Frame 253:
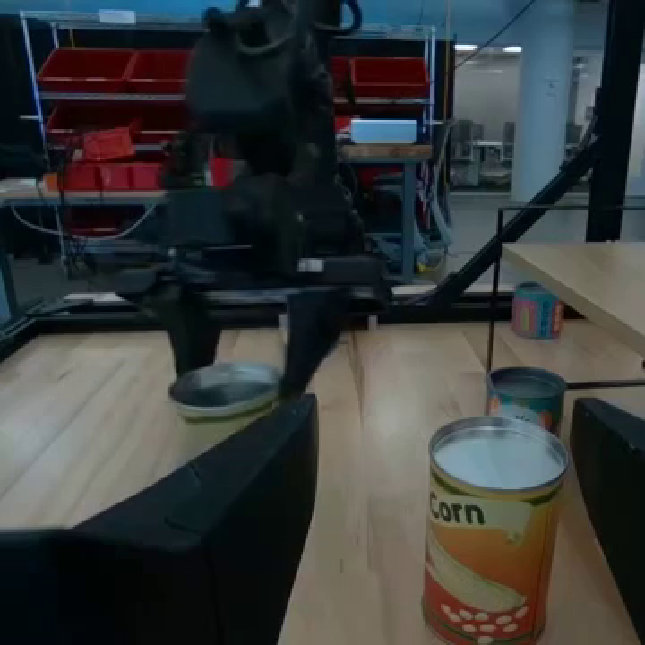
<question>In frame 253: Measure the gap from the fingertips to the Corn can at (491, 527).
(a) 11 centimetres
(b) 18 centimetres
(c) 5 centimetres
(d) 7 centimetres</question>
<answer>(b)</answer>
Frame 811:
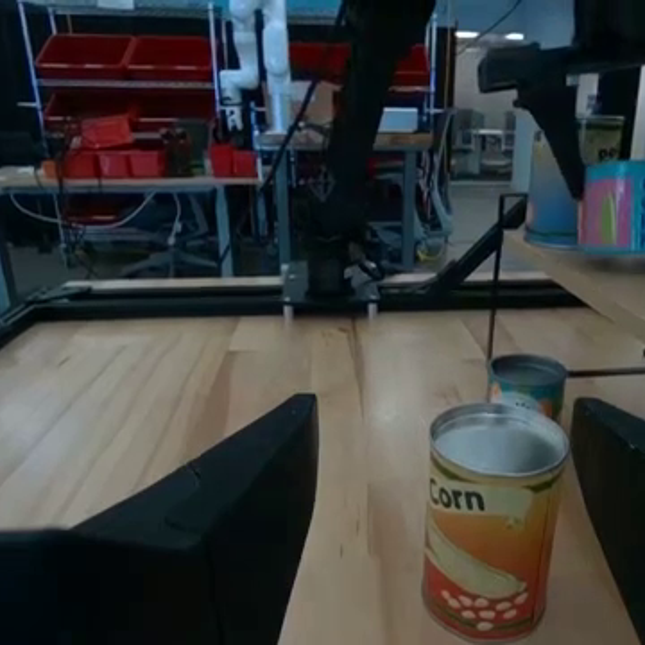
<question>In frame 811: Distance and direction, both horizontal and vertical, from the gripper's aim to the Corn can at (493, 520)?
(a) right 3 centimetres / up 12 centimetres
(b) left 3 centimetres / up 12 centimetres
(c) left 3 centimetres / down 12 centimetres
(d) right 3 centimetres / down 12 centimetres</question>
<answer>(d)</answer>
